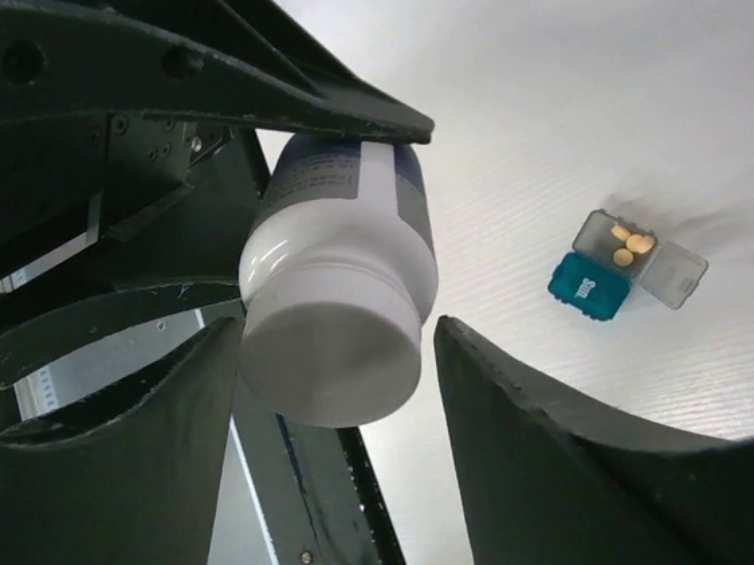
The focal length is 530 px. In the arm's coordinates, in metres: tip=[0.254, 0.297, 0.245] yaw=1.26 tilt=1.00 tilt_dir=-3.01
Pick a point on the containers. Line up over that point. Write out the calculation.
Containers: at (588, 283)
Going straight down, the gripper lands at: (540, 285)
Offset right in the image ≈ 0.032 m
Offset up in the image ≈ 0.003 m
Image right, in the arm's axes = (cos(yaw), sin(yaw)) = (cos(1.26), sin(1.26)) = (0.306, 0.952)
Image up, in the arm's axes = (-sin(yaw), cos(yaw)) = (-0.952, 0.306)
Move = offset right × image right + offset up × image up = 0.032 × (0.306, 0.952) + 0.003 × (-0.952, 0.306) = (0.007, 0.031) m
Target = tip + move = (0.254, 0.297) + (0.007, 0.031) = (0.261, 0.328) m
Distance to move = √(0.007² + 0.031²) = 0.032 m
Already lined up (within 0.02 m)? 0.032 ≥ 0.02, so no
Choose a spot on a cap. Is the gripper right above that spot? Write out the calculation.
Cap: at (333, 352)
Going straight down, the gripper lands at: (540, 285)
Offset right in the image ≈ 0.022 m (measured parallel to the ground, though from here the point appears left of the landing spot)
Offset up in the image ≈ 0.000 m
Image right, in the arm's axes = (cos(yaw), sin(yaw)) = (cos(1.26), sin(1.26)) = (0.306, 0.952)
Image up, in the arm's axes = (-sin(yaw), cos(yaw)) = (-0.952, 0.306)
Move = offset right × image right + offset up × image up = 0.022 × (0.306, 0.952) + 0.000 × (-0.952, 0.306) = (0.007, 0.021) m
Target = tip + move = (0.254, 0.297) + (0.007, 0.021) = (0.261, 0.318) m
Distance to move = √(0.007² + 0.021²) = 0.022 m
Lined up (within 0.02 m)? 0.022 ≥ 0.02, so no
